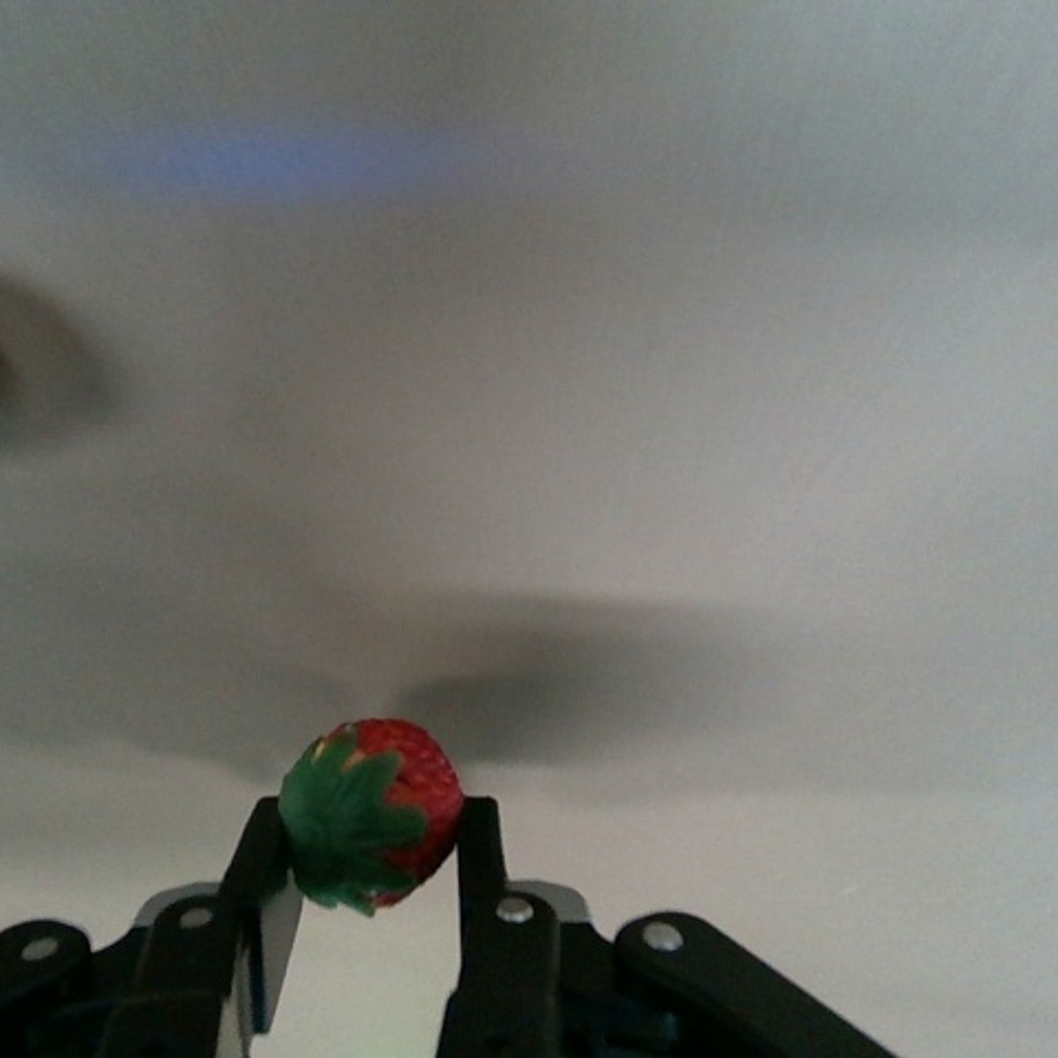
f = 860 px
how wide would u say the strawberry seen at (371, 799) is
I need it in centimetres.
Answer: 3.0 centimeters
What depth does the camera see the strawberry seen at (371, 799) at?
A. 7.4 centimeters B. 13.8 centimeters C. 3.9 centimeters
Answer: B
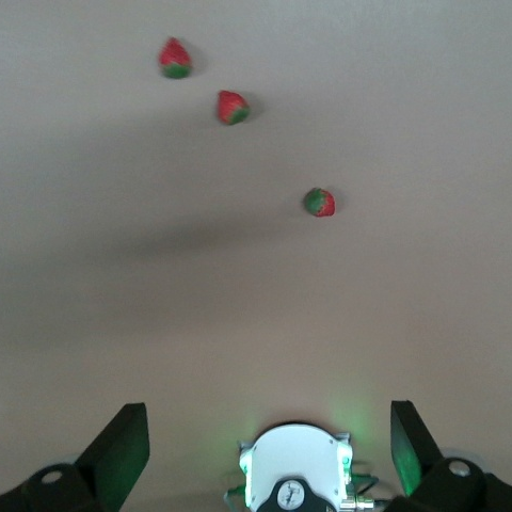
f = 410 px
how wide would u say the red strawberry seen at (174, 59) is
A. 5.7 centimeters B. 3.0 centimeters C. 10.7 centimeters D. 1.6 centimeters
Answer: B
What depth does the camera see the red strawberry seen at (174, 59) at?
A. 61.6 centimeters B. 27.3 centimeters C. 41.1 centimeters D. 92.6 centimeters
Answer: C
